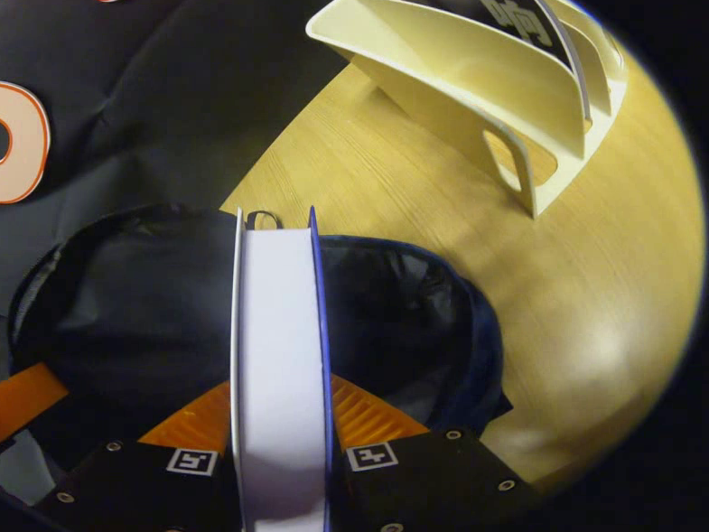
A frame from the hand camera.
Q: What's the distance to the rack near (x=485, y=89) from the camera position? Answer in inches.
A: 10.5
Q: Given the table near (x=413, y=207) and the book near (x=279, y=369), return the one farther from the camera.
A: table
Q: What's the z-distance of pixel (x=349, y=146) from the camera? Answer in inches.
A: 15.6
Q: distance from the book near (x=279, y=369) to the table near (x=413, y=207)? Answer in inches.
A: 10.5
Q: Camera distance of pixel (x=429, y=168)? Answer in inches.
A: 12.6
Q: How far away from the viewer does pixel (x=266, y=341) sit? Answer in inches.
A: 4.4
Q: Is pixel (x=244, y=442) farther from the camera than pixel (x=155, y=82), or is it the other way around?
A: pixel (x=155, y=82)
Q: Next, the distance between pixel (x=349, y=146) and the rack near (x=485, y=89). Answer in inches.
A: 8.9
